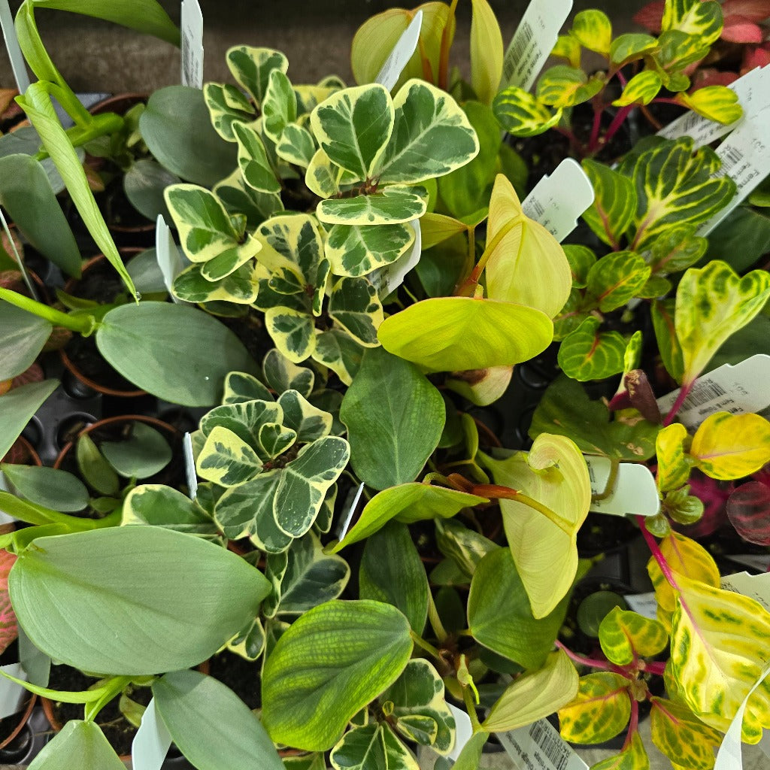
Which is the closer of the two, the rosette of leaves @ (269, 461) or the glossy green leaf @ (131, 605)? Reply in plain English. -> Comparing the rosette of leaves @ (269, 461) with the glossy green leaf @ (131, 605), the nearer to the camera is the glossy green leaf.
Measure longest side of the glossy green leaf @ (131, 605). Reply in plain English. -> The actual length of the glossy green leaf @ (131, 605) is close to 4.7 inches.
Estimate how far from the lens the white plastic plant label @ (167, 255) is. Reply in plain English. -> The camera's distance to the white plastic plant label @ (167, 255) comes out to 20.4 inches.
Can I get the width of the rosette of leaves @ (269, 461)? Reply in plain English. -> The true width of the rosette of leaves @ (269, 461) is 3.2 inches.
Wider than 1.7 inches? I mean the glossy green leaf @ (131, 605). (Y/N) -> Y
